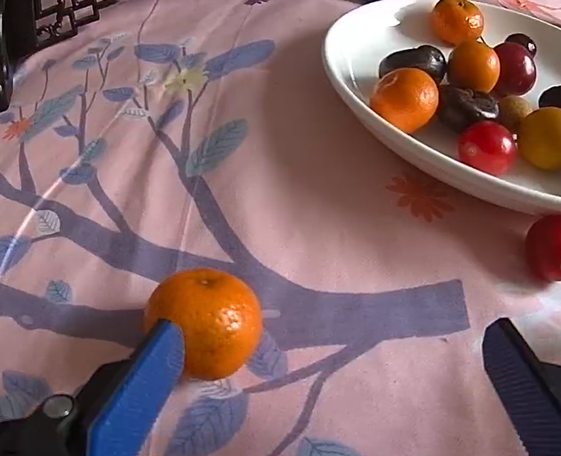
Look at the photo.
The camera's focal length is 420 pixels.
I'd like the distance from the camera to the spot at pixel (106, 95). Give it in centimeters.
about 27.6 cm

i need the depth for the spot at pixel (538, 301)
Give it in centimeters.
about 16.0 cm

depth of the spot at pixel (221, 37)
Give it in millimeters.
about 319 mm

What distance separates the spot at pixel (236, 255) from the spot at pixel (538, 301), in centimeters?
about 13.8 cm

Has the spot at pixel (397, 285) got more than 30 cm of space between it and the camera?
no

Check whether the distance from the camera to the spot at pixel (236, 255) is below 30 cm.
yes

